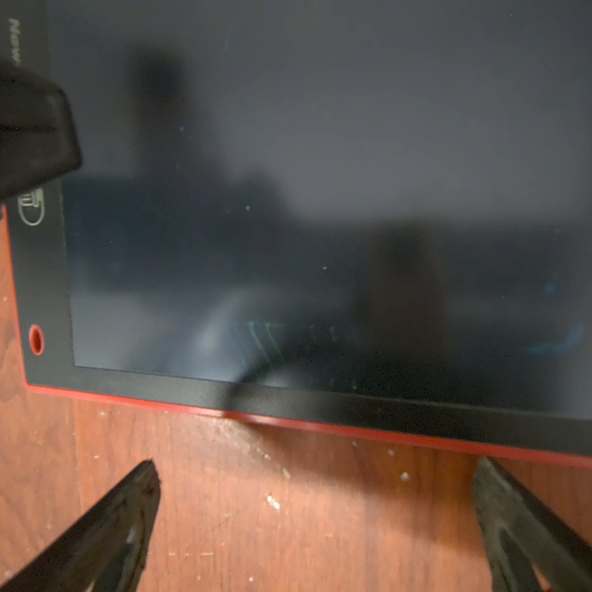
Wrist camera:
Q1. how far ahead of the gripper tips is the tablet located at column 355, row 229 along its axis
[A] 2.7 cm
[B] 5.9 cm
A1. [A] 2.7 cm

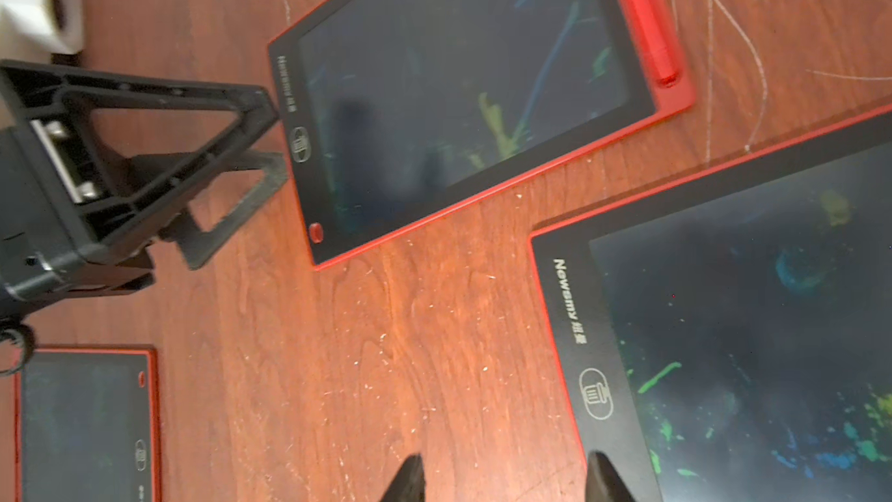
Q2. how far ahead of the gripper tips is the writing tablet located at column 852, row 332 along its axis
[A] 10.3 cm
[B] 6.3 cm
[C] 16.9 cm
[D] 3.8 cm
A2. [B] 6.3 cm

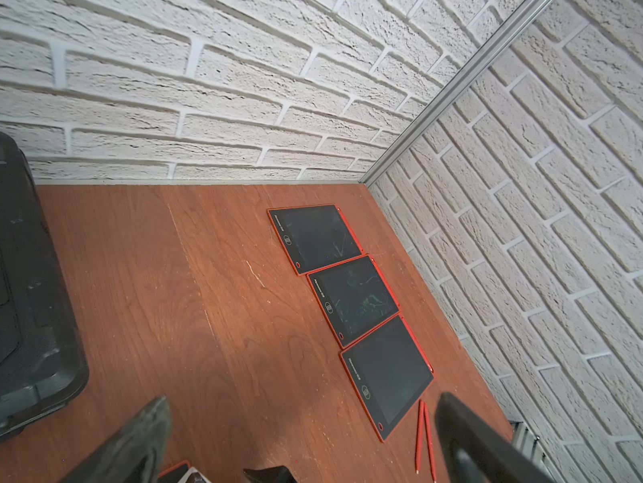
Q3. how far ahead of the gripper tips is the black case located at column 7, row 369 along its axis
[A] 8.2 cm
[B] 4.4 cm
[C] 15.5 cm
[D] 29.2 cm
A3. [A] 8.2 cm

